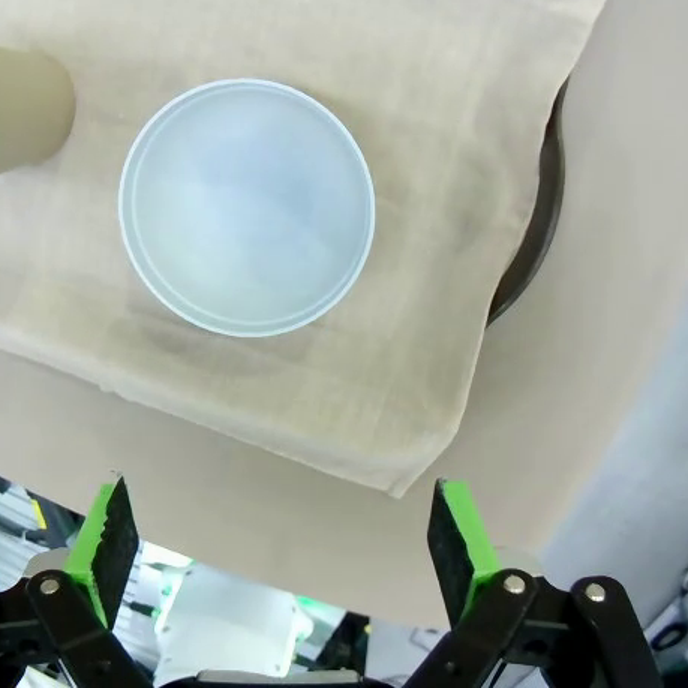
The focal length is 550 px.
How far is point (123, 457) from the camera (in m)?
0.369
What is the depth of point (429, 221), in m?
0.263
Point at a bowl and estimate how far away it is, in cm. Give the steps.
Pixel: (246, 192)
Endpoints: (246, 80), (246, 336)
Span in the image = 336 - 80 = 256 px
Actual span ≈ 11.5 cm
Distance = focal length * actual span / span in the image = 550 * 11.5 / 256 = 24.7 cm
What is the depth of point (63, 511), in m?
0.564
